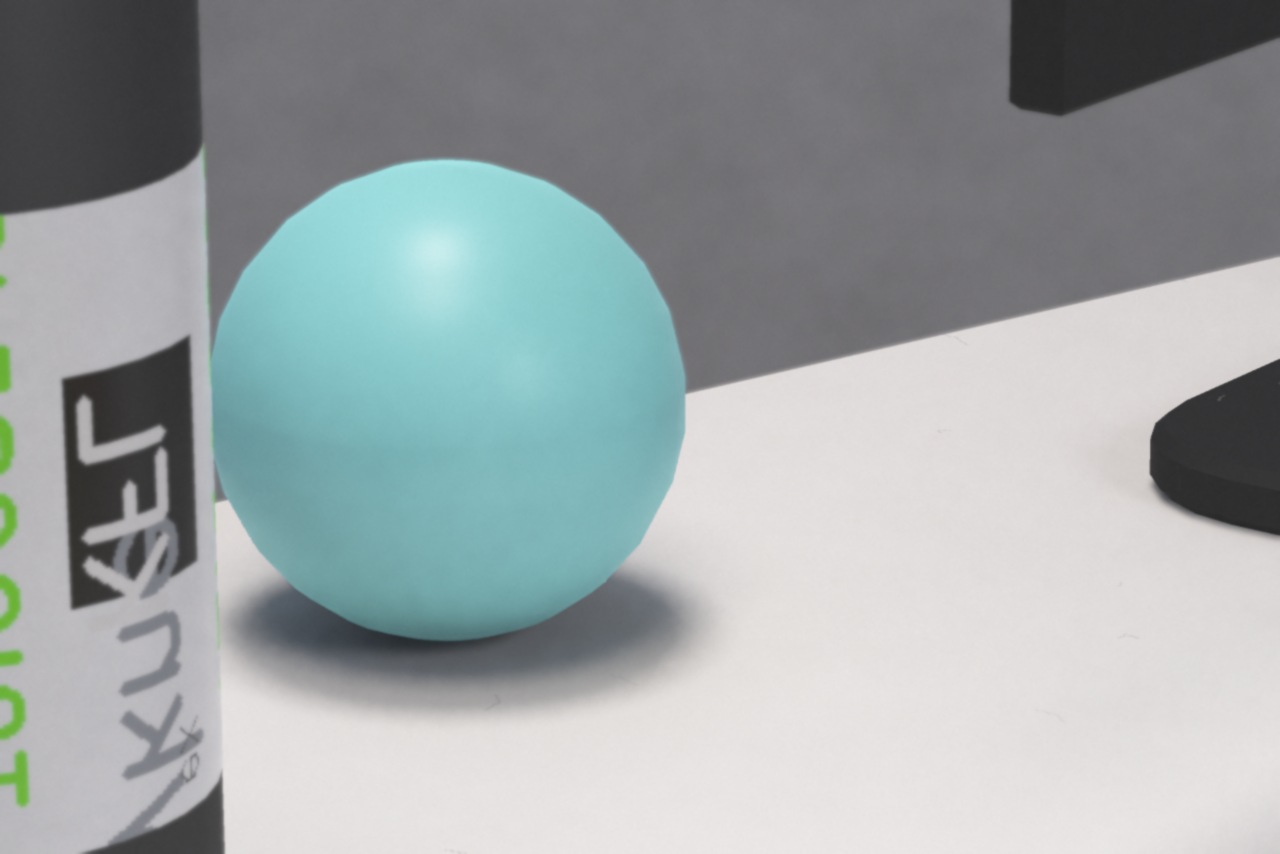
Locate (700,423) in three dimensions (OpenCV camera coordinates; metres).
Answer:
(0.010, -0.001, 0.882)

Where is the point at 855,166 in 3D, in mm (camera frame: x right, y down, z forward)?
(131, -159, 3249)

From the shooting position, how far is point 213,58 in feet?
10.547

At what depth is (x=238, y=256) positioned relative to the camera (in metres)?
3.253

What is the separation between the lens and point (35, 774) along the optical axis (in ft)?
1.951

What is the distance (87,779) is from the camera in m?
0.598

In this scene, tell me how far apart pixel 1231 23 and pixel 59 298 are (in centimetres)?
17.4

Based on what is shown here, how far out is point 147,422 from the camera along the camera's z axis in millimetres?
593

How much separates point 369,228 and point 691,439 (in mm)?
132

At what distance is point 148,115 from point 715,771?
181mm

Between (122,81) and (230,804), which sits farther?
(230,804)

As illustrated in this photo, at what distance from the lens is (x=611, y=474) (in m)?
0.755

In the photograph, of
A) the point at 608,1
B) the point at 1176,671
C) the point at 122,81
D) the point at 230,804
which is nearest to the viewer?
the point at 122,81

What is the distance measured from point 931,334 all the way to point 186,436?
269.3cm

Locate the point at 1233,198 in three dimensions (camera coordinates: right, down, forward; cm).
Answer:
(36.3, -14.0, 326.3)

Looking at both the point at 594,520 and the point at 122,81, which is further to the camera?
the point at 594,520

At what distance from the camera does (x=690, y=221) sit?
3256 mm

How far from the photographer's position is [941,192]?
325.6cm

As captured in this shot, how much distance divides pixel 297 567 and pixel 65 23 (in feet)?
0.661

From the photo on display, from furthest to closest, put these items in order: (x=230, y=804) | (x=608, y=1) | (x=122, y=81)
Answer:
1. (x=608, y=1)
2. (x=230, y=804)
3. (x=122, y=81)

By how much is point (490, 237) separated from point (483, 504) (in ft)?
0.125

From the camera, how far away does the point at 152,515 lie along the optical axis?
0.597 meters
